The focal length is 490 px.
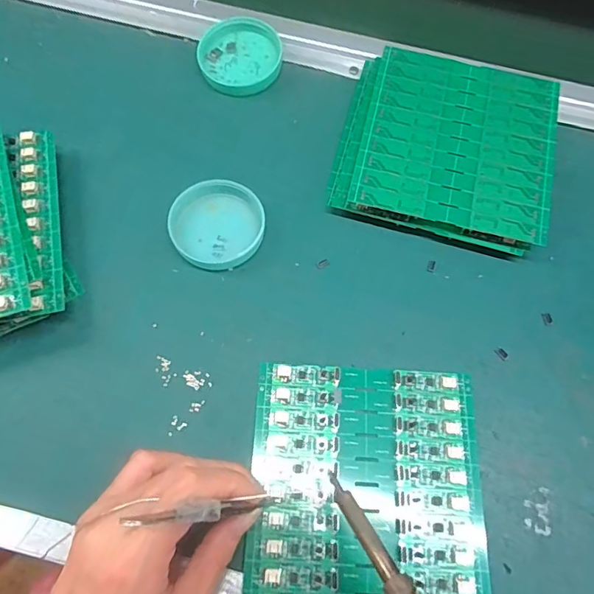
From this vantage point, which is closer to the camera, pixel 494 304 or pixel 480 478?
pixel 480 478

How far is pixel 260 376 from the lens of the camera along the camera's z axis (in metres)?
0.31

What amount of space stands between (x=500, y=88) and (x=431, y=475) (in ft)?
0.93

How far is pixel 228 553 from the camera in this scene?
24.2cm

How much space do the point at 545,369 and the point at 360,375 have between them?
12.2cm

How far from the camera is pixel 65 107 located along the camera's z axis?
1.244 ft

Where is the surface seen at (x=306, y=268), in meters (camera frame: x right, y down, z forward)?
(0.006, -0.020, 0.338)

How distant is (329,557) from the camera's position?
0.27 metres

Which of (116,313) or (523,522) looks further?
(116,313)

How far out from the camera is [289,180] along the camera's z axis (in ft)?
1.20

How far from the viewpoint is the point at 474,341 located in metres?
0.32

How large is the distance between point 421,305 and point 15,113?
0.33 m

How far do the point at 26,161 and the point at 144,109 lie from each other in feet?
0.32

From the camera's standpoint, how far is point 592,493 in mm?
292

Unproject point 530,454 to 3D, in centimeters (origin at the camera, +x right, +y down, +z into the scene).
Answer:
(14.3, 9.6, 29.9)

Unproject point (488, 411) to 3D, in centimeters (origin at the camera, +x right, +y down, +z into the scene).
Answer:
(12.1, 7.2, 30.8)

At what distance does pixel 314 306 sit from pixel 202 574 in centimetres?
16.8

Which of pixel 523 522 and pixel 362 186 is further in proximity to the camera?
pixel 362 186

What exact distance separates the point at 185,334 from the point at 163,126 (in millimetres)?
170

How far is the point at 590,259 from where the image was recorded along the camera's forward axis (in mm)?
351

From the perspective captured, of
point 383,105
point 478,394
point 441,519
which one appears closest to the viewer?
point 441,519

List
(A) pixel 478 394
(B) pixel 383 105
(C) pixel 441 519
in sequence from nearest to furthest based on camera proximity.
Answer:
1. (C) pixel 441 519
2. (A) pixel 478 394
3. (B) pixel 383 105

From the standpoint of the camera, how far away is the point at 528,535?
0.28 metres
